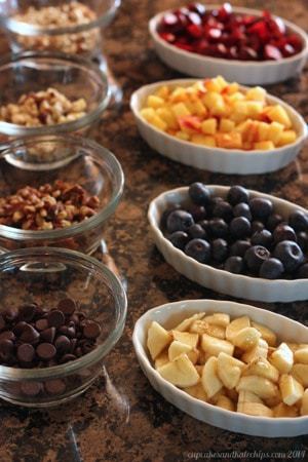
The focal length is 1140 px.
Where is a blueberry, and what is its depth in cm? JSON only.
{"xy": [289, 255], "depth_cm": 67.2}
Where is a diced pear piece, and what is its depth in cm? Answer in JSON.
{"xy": [210, 377], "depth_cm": 60.4}
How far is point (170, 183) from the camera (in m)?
0.78
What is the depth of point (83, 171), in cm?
76.0
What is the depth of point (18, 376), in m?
0.59
